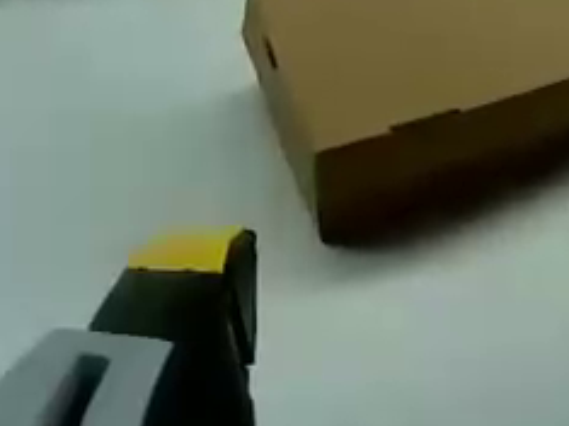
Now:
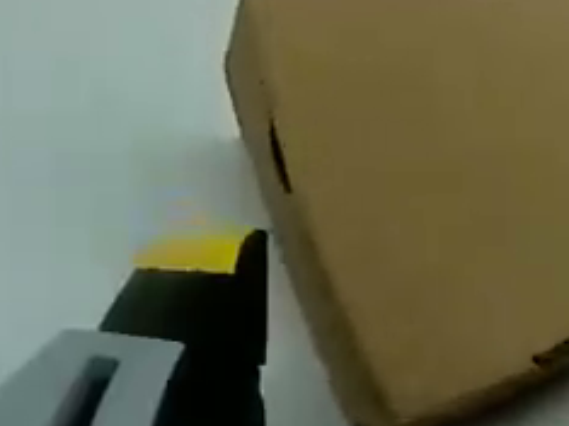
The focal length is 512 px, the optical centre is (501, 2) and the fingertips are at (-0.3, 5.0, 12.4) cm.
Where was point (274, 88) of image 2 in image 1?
[274, 36]
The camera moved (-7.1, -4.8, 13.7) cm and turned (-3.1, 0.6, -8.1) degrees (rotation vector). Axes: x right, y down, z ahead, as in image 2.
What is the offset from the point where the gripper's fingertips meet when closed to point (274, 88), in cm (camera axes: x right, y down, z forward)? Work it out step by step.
Match in image 1: (274, 36)
Lens distortion: too large to triangulate
Estimated depth ≈ 14.8 cm
Right of the camera ≈ -7.1 cm
Down from the camera ≈ 2.7 cm
Offset = (right, down, depth) − fingertips = (-7.1, 2.7, 14.8) − (-0.3, 5.0, 12.4) = (-6.8, -2.3, 2.4) cm
Between the fingers? no
